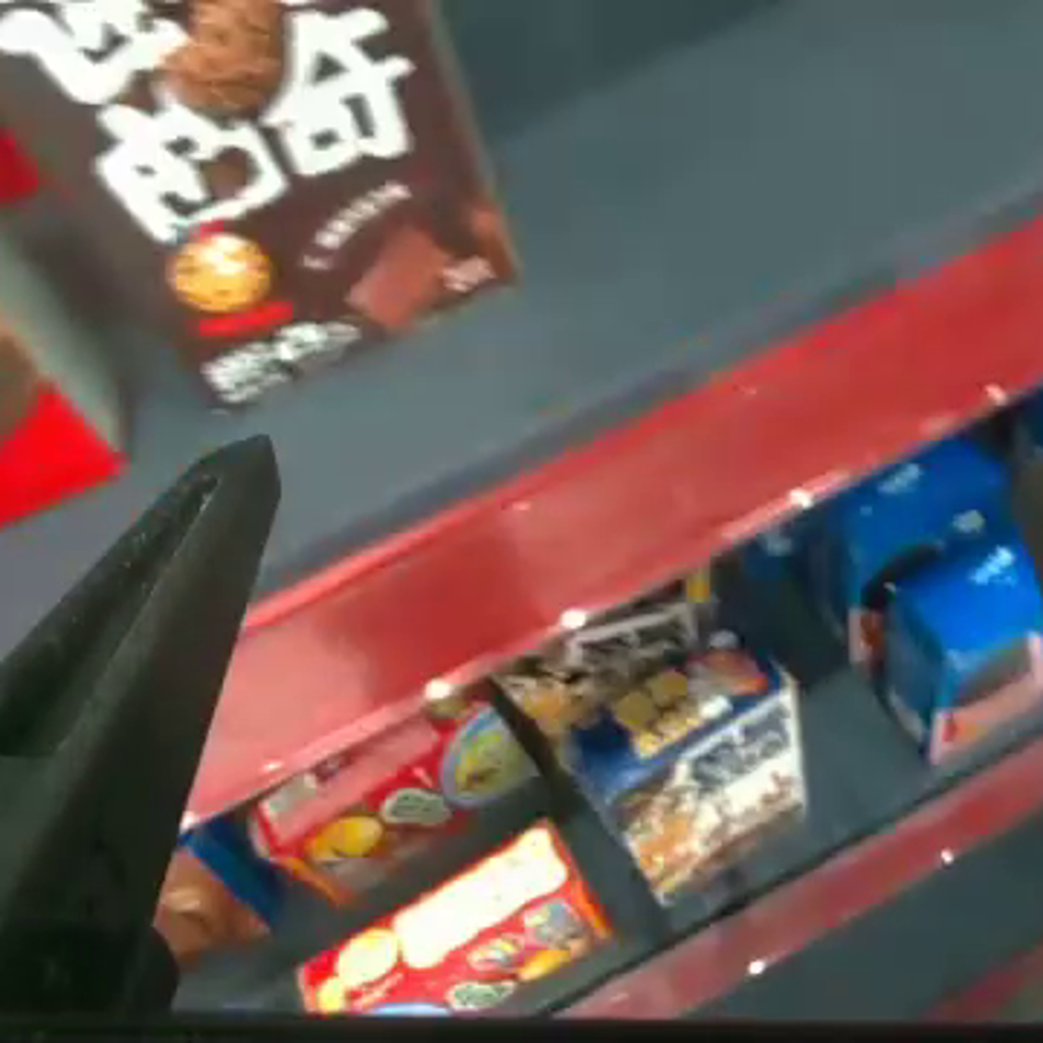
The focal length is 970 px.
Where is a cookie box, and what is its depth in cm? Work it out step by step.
Pixel: (682, 754)
Edges: (606, 825), (795, 696)
Size in the image = √((795 − 606)² + (825 − 696)²) = 229 px
True size ≈ 11.0 cm
Depth = focal length × true size ÷ size in the image = 970 × 11.0 ÷ 229 = 46.6 cm
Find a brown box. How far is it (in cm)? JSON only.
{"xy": [244, 126], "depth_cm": 20.7}
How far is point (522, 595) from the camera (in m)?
0.23
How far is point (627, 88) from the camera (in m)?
0.32
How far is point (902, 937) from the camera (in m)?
0.57
